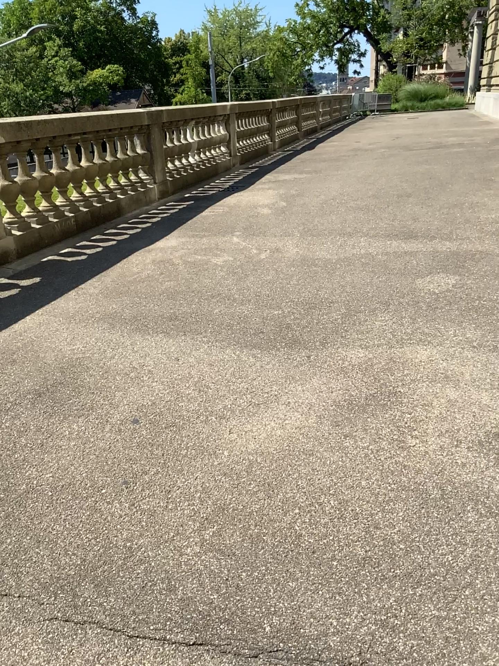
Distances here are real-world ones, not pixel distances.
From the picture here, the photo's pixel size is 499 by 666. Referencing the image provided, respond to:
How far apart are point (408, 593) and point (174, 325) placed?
6.71 ft

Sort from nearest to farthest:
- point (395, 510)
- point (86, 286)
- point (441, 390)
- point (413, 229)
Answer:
point (395, 510) → point (441, 390) → point (86, 286) → point (413, 229)

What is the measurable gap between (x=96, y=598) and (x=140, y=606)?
0.40ft

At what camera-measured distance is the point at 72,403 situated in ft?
7.78

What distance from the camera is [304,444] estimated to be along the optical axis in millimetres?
2016

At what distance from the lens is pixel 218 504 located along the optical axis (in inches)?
68.3

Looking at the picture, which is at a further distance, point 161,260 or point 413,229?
point 413,229

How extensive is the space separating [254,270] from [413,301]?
119cm

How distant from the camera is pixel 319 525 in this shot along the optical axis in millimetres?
1631

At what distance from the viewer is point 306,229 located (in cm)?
495

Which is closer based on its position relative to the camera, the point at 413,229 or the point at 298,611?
the point at 298,611

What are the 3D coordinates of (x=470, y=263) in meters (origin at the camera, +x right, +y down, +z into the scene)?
(1.55, -0.44, 3.86)

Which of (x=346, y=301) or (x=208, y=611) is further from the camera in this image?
(x=346, y=301)

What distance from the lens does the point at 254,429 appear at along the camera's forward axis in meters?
2.13

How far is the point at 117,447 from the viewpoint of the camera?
6.73ft

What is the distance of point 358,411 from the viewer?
221cm

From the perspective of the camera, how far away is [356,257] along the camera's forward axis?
4.12m

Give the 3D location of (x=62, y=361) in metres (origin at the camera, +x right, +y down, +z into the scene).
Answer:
(-0.93, 0.18, 2.77)

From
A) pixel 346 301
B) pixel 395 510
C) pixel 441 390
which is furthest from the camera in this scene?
pixel 346 301

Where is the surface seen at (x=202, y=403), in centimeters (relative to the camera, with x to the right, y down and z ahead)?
(-19, 33, 233)

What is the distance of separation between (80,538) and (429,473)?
111 cm

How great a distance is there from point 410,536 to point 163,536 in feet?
2.33

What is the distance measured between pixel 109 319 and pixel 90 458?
1.39 m
